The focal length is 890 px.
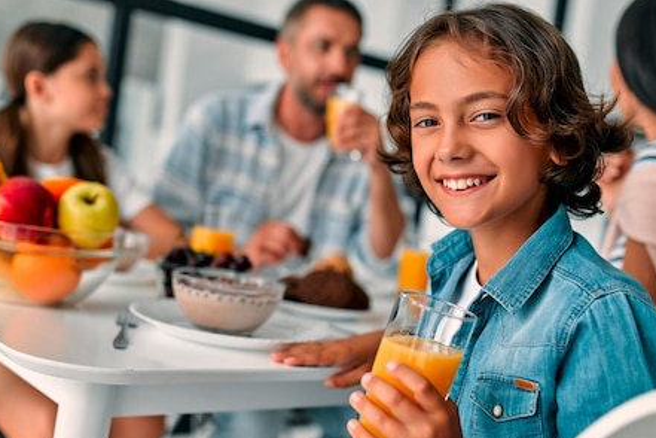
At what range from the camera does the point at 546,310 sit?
100cm

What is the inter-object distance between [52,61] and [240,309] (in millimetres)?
1218

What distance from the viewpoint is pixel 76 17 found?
6.34 metres

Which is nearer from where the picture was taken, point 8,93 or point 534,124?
point 534,124

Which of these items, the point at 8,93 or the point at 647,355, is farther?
the point at 8,93

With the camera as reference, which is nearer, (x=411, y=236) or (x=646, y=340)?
(x=646, y=340)

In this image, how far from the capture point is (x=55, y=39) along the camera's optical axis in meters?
2.26

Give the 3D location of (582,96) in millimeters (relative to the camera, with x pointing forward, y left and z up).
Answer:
(1130, -325, 157)

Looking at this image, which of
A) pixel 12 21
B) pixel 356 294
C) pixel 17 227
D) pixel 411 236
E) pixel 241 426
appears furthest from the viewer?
pixel 12 21

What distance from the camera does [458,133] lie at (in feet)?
3.55

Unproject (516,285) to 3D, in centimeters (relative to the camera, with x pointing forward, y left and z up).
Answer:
(104, -22, -8)

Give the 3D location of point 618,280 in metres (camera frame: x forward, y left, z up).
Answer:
(0.99, -0.33, -0.07)

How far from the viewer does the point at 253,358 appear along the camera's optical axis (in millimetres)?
1227

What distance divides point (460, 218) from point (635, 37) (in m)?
0.73

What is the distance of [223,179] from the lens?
2.70m

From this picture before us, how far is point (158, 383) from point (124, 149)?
4.56 meters

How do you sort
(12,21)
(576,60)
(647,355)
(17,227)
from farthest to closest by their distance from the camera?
(12,21) → (17,227) → (576,60) → (647,355)

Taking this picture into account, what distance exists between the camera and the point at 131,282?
173 cm

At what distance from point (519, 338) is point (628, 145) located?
42cm

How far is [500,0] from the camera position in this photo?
4.35ft

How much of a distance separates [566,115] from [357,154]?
3.81ft

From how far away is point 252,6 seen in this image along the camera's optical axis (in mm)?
7144

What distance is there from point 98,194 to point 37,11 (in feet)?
17.3
